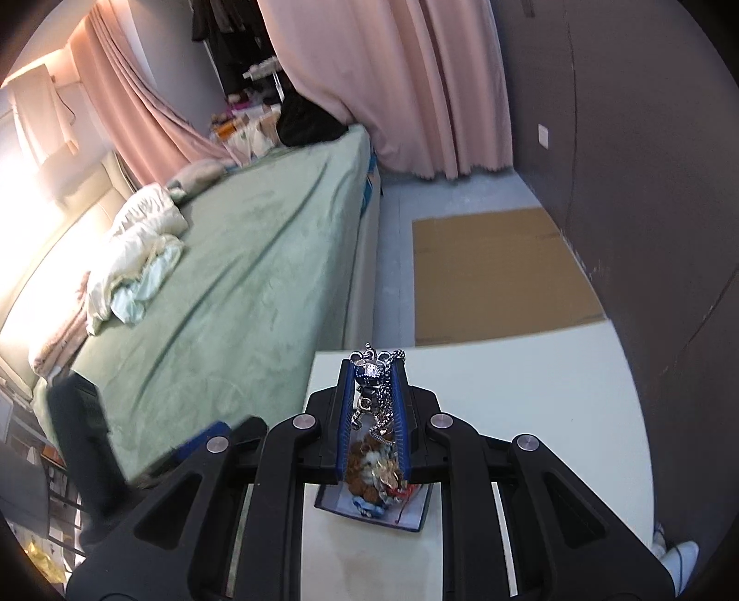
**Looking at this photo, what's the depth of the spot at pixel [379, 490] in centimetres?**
23.2 cm

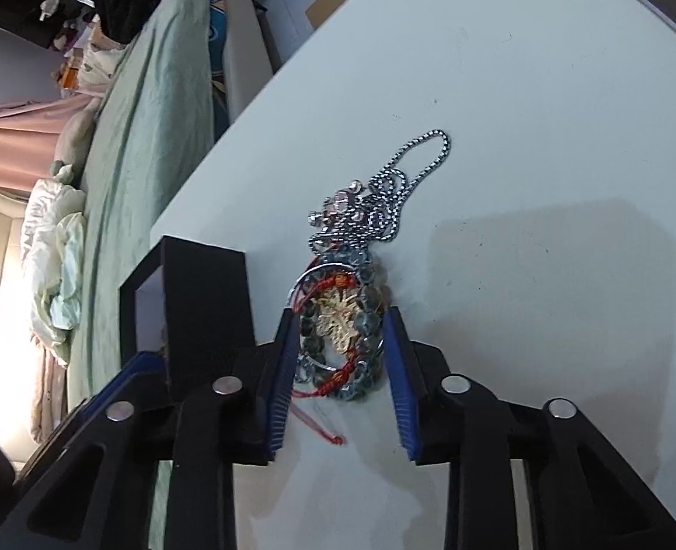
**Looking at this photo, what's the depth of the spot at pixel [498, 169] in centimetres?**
12.6 cm

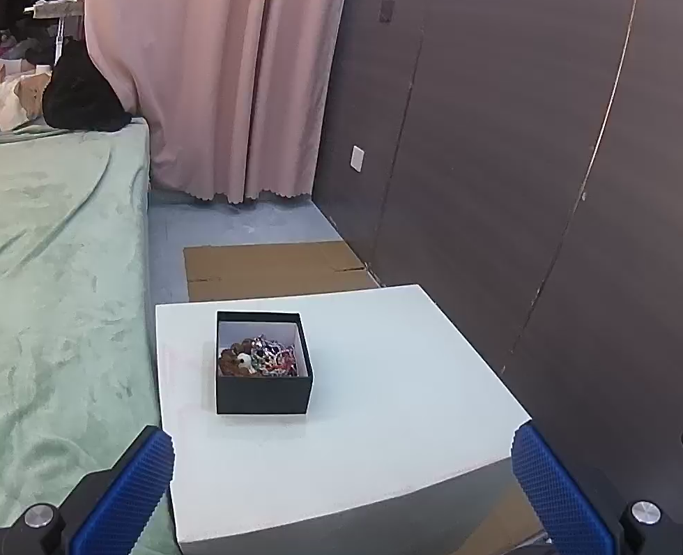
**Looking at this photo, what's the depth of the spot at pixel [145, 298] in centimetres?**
62.7 cm

